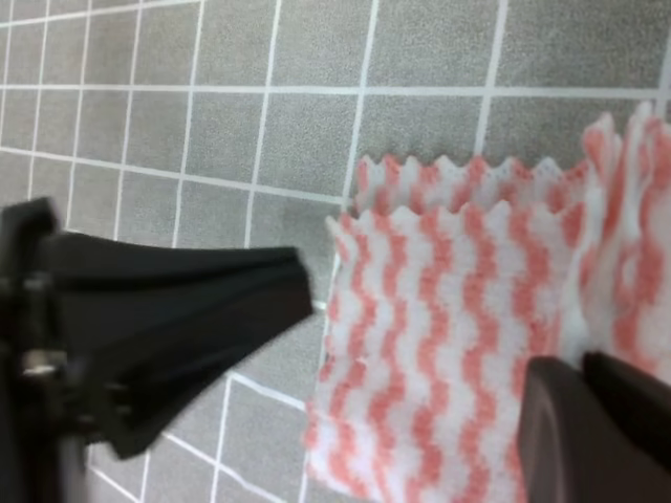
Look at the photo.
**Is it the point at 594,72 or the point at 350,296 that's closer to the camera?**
The point at 594,72

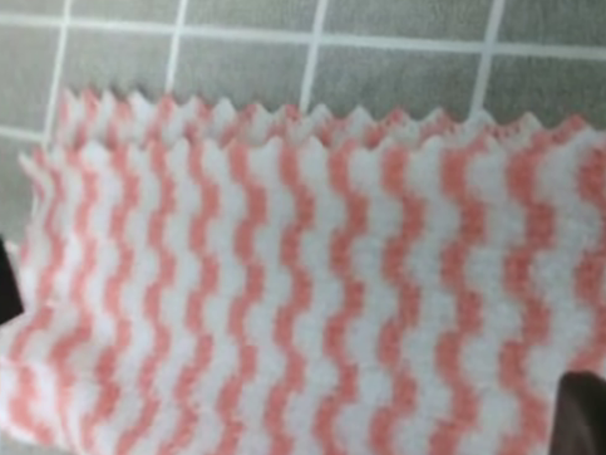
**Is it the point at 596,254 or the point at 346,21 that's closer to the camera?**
The point at 596,254

